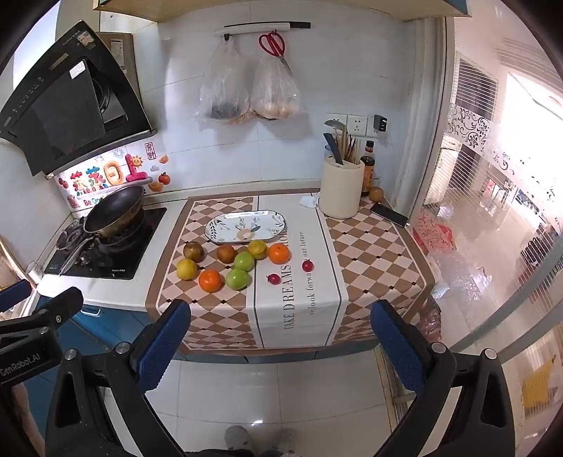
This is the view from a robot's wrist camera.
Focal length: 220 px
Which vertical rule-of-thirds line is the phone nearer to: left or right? right
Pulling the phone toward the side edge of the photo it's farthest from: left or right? left
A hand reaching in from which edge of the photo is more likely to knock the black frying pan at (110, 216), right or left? left
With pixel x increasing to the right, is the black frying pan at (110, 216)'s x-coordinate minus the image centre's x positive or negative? negative
